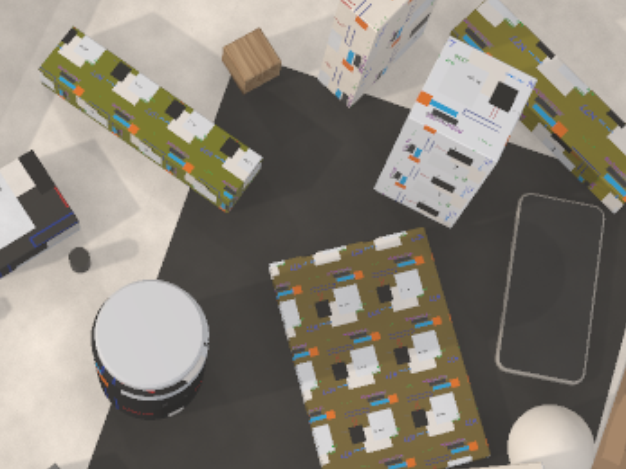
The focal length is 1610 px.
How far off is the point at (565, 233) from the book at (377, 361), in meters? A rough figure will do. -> 0.2
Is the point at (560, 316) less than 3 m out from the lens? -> yes
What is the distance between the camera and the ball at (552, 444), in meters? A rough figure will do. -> 1.2
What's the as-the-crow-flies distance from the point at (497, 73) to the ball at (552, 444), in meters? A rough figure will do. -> 0.3
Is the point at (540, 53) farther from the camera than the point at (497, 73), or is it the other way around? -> point at (540, 53)
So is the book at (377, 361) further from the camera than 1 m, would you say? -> yes
